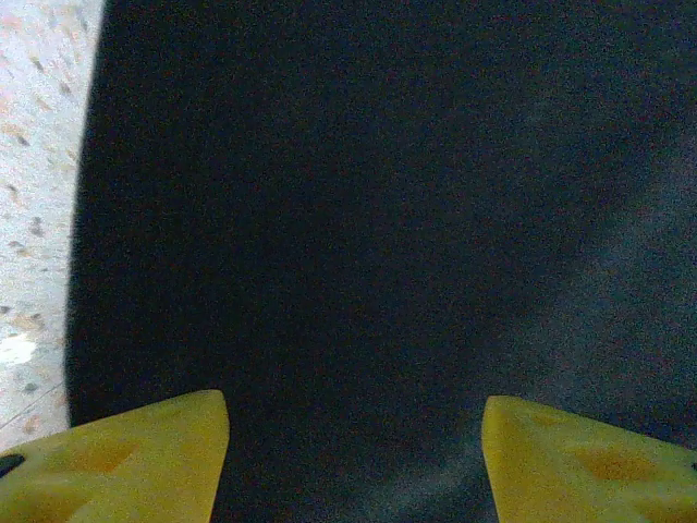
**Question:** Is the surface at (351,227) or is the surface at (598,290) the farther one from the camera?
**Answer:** The surface at (598,290) is deeper.

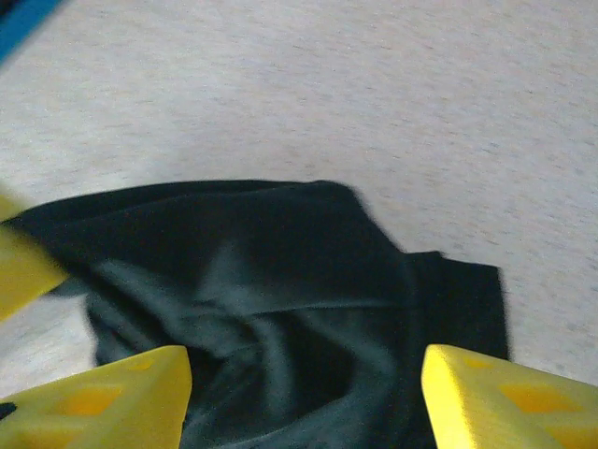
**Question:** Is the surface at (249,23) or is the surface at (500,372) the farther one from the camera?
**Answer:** The surface at (249,23) is deeper.

